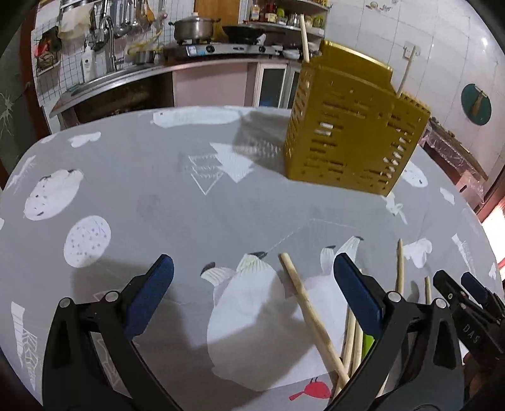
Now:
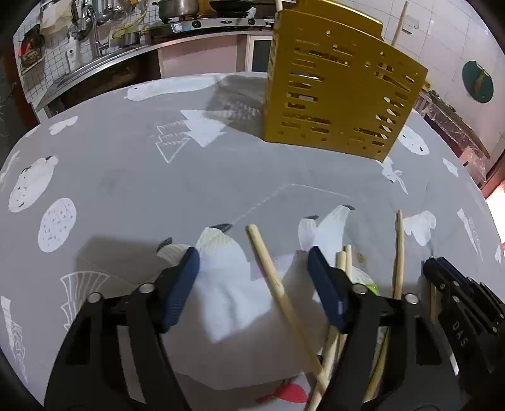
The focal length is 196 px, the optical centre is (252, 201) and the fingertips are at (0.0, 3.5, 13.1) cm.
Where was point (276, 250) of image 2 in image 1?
[304, 274]
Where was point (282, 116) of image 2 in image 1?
[304, 158]
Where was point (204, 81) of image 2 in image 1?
[229, 115]
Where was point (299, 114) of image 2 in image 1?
[319, 158]
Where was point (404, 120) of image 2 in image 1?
[407, 160]
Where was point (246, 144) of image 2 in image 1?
[274, 181]
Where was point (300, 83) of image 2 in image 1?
[323, 131]
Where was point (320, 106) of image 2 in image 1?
[338, 151]
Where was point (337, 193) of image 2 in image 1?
[350, 226]
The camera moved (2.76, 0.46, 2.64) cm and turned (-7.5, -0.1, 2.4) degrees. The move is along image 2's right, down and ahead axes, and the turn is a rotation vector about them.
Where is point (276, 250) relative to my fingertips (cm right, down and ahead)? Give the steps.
Same point in image 1: (304, 274)
Lens distortion: too large to triangulate
Estimated depth: about 12.6 cm
Right of the camera: about 1.6 cm
Down from the camera: about 3.3 cm
From the fingertips = (right, down, depth) - fingertips = (1.6, 3.3, 12.6) - (0.0, 3.5, 13.1) = (1.6, -0.2, -0.5) cm
Between the fingers? yes
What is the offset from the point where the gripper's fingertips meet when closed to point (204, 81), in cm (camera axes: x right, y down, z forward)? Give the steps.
Same point in image 1: (229, 115)
Lens distortion: too large to triangulate
Estimated depth: about 25.4 cm
Right of the camera: about -7.3 cm
Down from the camera: about -18.5 cm
From the fingertips = (right, down, depth) - fingertips = (-7.3, -18.5, 25.4) - (0.0, 3.5, 13.1) = (-7.3, -22.0, 12.3) cm
Between the fingers? no
